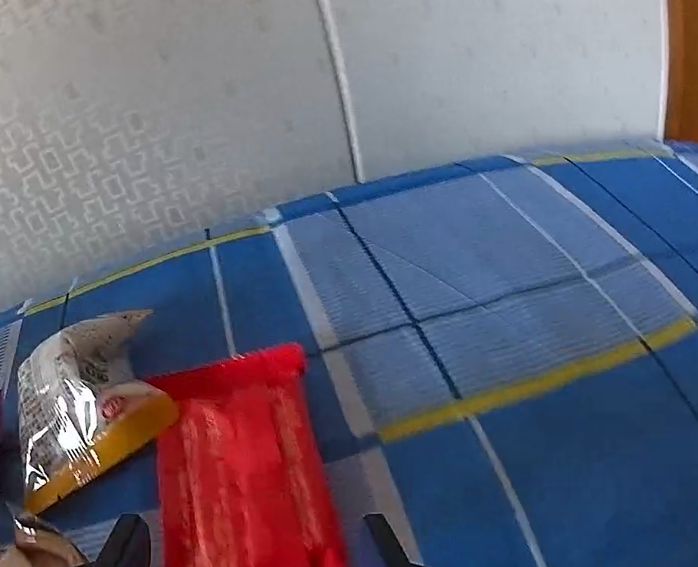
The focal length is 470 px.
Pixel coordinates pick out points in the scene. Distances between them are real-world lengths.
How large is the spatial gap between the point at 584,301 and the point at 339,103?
20.8 cm

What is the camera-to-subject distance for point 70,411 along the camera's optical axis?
144 mm

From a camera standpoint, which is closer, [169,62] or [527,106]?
[169,62]

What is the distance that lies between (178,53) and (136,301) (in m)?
0.162

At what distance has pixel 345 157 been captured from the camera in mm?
342

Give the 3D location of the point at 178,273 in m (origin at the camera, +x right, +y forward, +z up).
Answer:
(-0.094, 0.252, 0.008)

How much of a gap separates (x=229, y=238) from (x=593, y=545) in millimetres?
239

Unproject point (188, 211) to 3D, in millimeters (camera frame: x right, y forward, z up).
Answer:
(-112, 321, 55)

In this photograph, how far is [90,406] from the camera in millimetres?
144

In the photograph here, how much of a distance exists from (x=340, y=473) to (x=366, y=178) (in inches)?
10.08

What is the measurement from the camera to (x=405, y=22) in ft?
0.977

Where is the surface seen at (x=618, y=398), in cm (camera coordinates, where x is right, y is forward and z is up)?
(10.7, 15.7, -3.7)

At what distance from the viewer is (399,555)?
0.087 m

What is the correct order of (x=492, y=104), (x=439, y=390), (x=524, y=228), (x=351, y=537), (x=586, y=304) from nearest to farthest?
1. (x=351, y=537)
2. (x=439, y=390)
3. (x=586, y=304)
4. (x=524, y=228)
5. (x=492, y=104)

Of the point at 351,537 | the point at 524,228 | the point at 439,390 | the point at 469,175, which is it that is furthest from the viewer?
the point at 469,175

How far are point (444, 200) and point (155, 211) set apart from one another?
0.194 m

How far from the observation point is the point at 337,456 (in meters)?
0.152

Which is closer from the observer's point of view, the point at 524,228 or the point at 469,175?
the point at 524,228

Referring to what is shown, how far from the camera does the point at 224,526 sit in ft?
0.396

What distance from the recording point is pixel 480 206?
26.8cm

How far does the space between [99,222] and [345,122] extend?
187 millimetres

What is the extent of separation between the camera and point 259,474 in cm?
13.4

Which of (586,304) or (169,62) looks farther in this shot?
(169,62)
